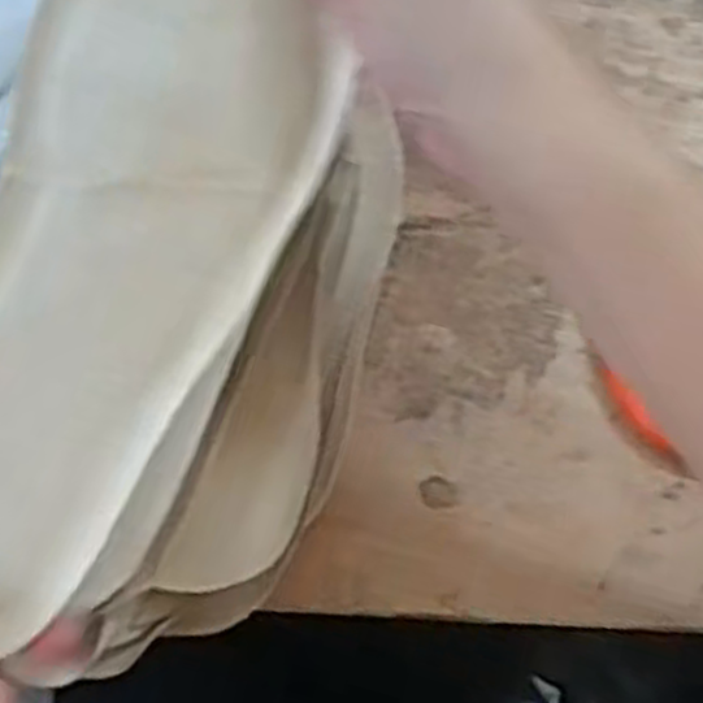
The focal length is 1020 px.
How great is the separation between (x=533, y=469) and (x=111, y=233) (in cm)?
18.3

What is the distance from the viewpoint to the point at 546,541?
0.383m

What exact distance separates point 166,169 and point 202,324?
0.048 meters

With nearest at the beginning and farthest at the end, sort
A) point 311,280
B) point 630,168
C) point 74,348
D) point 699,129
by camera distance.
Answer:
point 630,168 → point 74,348 → point 311,280 → point 699,129

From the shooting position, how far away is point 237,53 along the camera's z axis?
12.36 inches

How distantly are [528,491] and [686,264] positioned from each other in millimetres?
146

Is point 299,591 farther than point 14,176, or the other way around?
point 299,591

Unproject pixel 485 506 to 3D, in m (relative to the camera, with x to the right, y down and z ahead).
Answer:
(0.052, 0.059, 0.389)

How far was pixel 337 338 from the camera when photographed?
39.8cm

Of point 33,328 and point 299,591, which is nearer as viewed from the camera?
point 33,328

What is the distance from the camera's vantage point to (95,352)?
30.1cm

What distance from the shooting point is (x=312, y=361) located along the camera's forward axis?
0.360m

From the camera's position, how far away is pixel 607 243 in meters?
0.277

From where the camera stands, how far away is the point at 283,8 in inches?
12.23

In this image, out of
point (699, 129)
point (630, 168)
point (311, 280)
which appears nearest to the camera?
point (630, 168)

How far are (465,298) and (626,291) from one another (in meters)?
0.146

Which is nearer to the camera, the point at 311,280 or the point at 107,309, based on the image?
the point at 107,309

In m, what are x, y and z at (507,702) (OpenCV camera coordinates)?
(0.159, 0.351, 1.037)

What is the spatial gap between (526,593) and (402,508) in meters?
0.056

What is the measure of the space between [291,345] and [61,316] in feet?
0.276

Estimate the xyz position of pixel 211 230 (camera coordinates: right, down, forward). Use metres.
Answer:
(-0.041, -0.036, 0.306)

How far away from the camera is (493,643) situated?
105.6 centimetres

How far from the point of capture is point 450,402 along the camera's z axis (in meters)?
0.409
